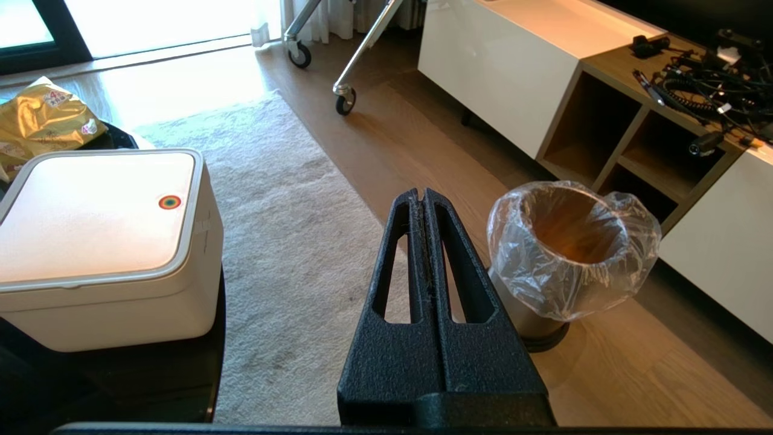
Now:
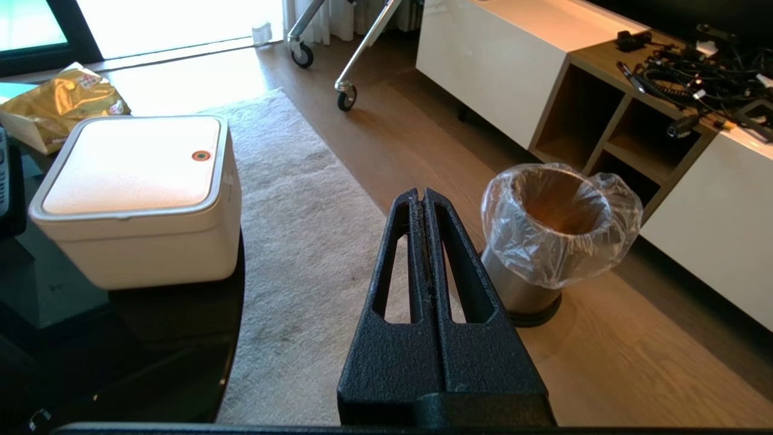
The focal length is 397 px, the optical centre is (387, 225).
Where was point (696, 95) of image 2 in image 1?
[720, 109]
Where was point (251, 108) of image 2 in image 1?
[246, 112]
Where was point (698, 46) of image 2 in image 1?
[719, 52]
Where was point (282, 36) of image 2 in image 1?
[280, 35]
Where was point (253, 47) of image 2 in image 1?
[251, 47]
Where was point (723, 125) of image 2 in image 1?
[751, 143]
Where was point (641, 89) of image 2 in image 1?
[660, 101]
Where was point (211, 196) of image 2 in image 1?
[178, 256]
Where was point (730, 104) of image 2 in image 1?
[756, 119]
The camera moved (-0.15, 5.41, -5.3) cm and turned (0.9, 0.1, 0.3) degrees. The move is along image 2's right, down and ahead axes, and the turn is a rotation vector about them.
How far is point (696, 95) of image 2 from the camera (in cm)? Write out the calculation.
Match in image 1: (720, 109)
Lens distortion: small
With the camera's turn undone = (720, 109) rotated by (-0.9, -0.1, -0.3) degrees = (717, 114)
Parallax in x = 717 - 696 = 21 px
Pixels from centre = 717 - 387 = 330 px
Depth = (focal length * move right - pixels from centre * move ahead) / parallax = (397 * (-0.15) - 330 * (-5.3)) / 21 = (-59.55 - (-1749)) / 21 = 1689.45 / 21 = 80.5 cm
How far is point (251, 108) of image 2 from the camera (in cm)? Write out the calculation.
Match in image 1: (246, 112)
Lens distortion: small
With the camera's turn undone = (246, 112) rotated by (-0.9, -0.1, -0.3) degrees = (245, 119)
Parallax in y = 119 - 108 = 11 px
Pixels from centre = 119 - 225 = -106 px
Depth = (focal length * move down - pixels from centre * move ahead) / parallax = (397 * 5.41 - (-106) * (-5.3)) / 11 = (2147.77 - 561.8) / 11 = 1585.97 / 11 = 144.2 cm
